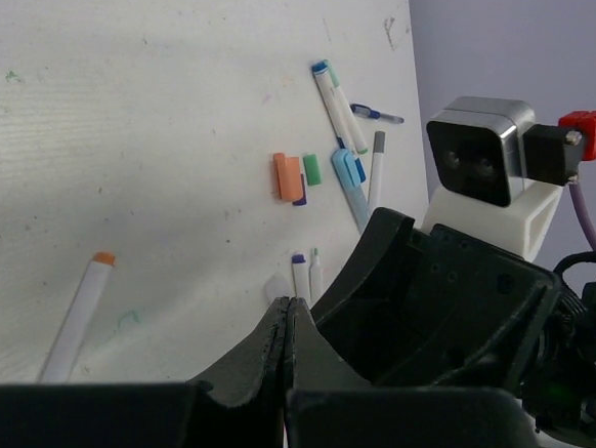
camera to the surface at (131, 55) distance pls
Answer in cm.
Somewhere near 26.0 cm.
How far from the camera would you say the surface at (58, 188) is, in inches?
Looks like 8.8 in.
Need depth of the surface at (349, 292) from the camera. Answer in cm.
Approximately 18.6 cm.
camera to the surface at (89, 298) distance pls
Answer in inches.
Its depth is about 9.3 in.
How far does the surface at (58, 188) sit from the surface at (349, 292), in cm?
Looks like 16.9 cm.
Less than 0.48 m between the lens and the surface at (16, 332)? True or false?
true
